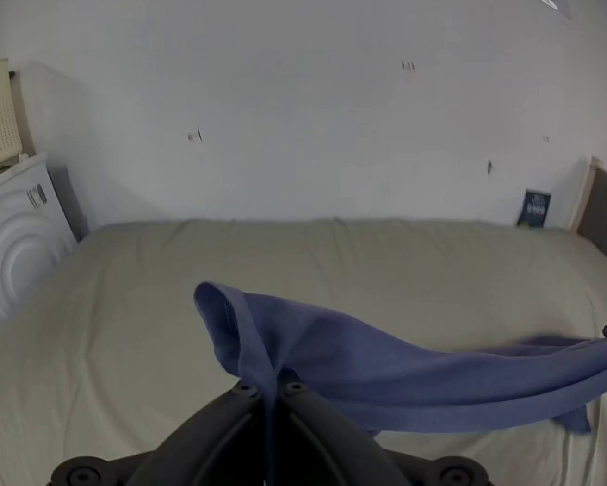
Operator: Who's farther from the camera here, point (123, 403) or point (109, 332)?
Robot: Point (109, 332).
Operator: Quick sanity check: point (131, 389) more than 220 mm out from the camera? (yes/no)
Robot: Yes.
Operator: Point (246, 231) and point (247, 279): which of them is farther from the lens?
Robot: Point (246, 231).
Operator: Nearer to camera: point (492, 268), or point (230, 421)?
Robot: Point (230, 421).
